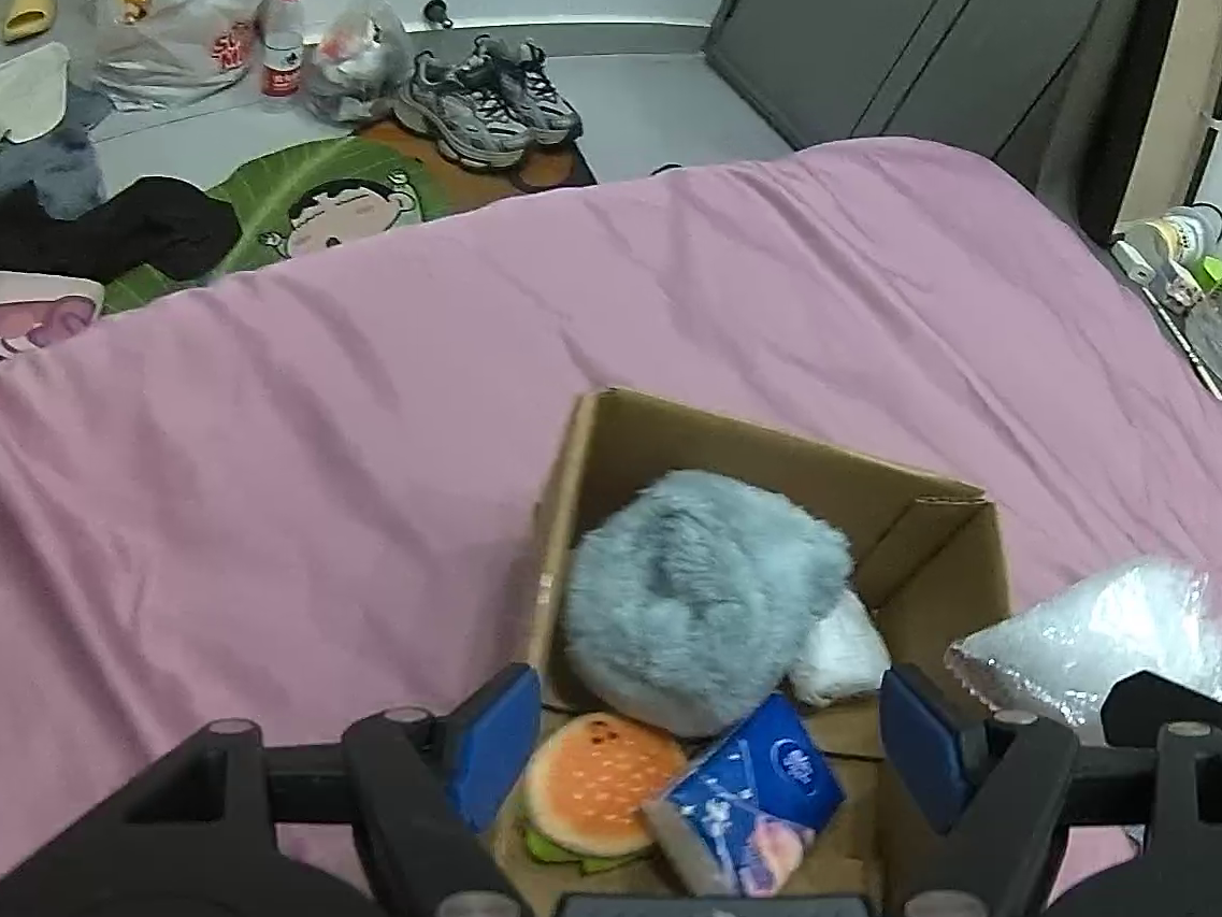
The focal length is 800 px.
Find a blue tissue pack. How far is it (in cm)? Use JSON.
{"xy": [748, 792], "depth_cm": 24.4}
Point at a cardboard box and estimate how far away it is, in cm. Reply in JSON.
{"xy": [947, 545], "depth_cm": 29.6}
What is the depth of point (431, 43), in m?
1.069
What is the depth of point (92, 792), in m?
0.194
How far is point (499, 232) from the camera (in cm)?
39.4
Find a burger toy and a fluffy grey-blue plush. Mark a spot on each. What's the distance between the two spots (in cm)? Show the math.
Burger toy: at (598, 782), depth ~ 23.9 cm
Fluffy grey-blue plush: at (700, 599), depth ~ 24.1 cm
Gap in the image plane ~ 6.7 cm
Depth gap = 24.1 - 23.9 = 0.2 cm
Distance = sqrt(gap in the image plane**2 + depth gap**2) = sqrt(6.7**2 + 0.2**2) = 6.7 cm
